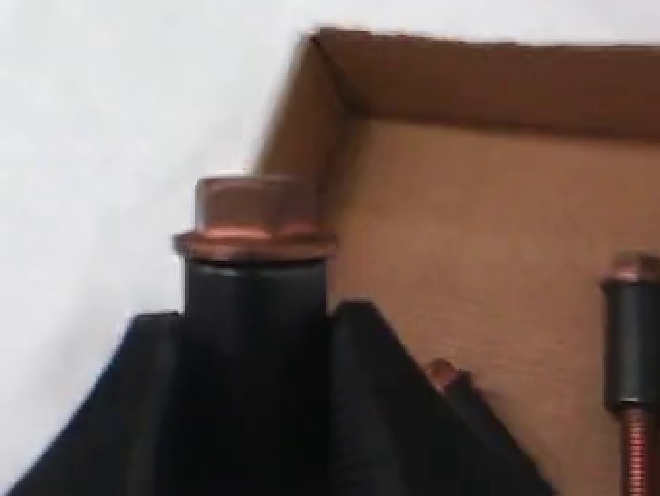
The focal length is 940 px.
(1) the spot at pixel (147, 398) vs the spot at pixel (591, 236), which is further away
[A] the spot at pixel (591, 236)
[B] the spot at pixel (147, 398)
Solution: [A]
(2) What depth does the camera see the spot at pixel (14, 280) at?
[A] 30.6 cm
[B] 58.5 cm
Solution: [A]
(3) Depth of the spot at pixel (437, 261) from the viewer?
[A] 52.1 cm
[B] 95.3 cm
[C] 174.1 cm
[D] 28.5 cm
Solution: [D]
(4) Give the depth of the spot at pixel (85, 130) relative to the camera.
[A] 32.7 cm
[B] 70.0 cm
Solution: [A]
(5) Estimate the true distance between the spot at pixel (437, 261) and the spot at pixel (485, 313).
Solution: 2.1 cm
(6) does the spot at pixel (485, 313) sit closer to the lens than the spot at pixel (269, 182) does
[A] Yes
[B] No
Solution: [B]
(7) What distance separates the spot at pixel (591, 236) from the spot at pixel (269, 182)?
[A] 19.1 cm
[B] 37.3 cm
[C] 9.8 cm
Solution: [A]
